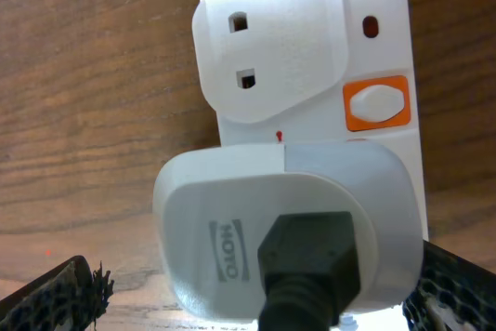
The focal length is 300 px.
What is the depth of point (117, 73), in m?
0.140
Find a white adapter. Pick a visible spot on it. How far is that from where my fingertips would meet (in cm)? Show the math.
Where the fingertips would meet: pixel (231, 272), depth ≈ 9.5 cm
White adapter: pixel (304, 57), depth ≈ 9.3 cm
Forward = object depth - fingertip depth = 9.3 - 9.5 = -0.2 cm
Right of the fingertips ≈ 2.2 cm
Down from the fingertips ≈ -6.7 cm
Straight-line distance = √(forward² + right² + down²) = √((-0.2)² + 2.2² + (-6.7)²) = 7.1 cm
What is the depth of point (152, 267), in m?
0.150
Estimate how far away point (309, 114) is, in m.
0.096
